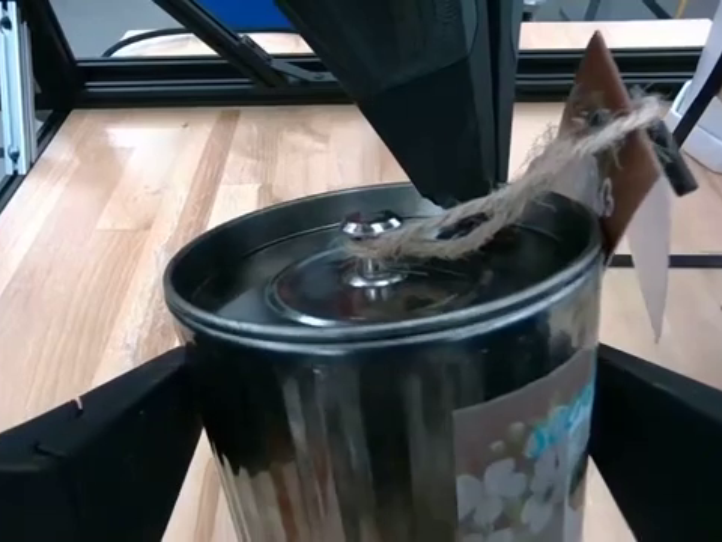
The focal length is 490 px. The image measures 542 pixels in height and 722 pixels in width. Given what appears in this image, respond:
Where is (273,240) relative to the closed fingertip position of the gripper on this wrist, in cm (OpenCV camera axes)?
(-2.8, -2.7, 1.2)

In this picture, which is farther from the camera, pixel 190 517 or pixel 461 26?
pixel 190 517

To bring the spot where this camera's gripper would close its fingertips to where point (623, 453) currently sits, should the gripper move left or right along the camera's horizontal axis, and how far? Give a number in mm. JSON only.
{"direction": "right", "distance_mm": 40}

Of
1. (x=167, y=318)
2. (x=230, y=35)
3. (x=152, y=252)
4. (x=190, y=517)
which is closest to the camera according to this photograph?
(x=190, y=517)

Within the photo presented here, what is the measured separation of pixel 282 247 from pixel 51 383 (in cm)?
26.3

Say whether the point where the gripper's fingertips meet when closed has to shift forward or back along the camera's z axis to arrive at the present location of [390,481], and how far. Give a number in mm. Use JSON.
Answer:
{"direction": "back", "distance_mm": 33}

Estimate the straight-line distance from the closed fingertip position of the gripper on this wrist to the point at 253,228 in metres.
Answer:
0.045

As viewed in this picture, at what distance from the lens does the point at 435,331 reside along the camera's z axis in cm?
6.7

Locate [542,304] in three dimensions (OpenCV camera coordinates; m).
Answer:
(0.026, 0.005, 0.071)

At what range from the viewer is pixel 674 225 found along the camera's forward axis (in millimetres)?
391

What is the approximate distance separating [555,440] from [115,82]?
0.578 meters

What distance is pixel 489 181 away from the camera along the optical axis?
110 millimetres

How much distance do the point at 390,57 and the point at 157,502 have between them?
0.097 meters

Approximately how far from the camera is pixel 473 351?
0.069 meters

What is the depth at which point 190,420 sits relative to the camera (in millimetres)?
91

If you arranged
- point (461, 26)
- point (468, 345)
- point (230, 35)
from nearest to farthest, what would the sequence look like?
point (468, 345) < point (461, 26) < point (230, 35)

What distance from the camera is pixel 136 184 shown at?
42.8cm

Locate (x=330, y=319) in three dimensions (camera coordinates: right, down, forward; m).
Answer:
(-0.006, 0.009, 0.091)

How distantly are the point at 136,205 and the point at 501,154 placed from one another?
37.4 cm

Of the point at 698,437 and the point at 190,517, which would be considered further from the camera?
the point at 190,517

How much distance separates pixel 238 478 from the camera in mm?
88

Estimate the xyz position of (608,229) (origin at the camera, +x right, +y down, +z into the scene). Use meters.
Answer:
(0.044, -0.007, 0.089)

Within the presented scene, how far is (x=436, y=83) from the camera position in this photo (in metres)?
0.104

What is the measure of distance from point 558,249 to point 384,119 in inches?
1.89

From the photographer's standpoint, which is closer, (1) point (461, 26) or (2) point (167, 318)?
(1) point (461, 26)

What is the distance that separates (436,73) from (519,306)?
5.8cm

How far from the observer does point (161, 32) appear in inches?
23.63
